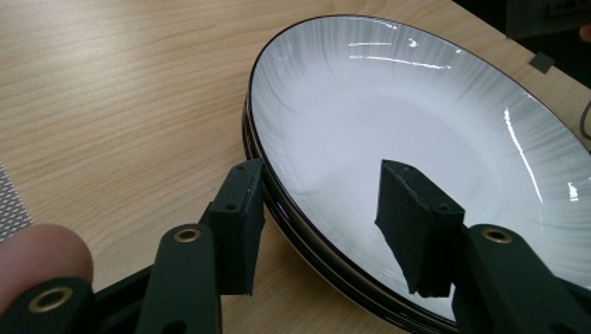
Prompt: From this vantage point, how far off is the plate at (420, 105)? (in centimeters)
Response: ~20 centimeters

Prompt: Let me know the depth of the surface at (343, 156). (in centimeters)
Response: ~16 centimeters

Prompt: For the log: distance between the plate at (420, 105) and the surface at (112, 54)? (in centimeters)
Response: ~20 centimeters

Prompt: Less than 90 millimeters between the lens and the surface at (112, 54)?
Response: no

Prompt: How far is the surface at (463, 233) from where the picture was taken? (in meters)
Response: ~0.07 meters

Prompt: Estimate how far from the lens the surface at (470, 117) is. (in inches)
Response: ~8 inches

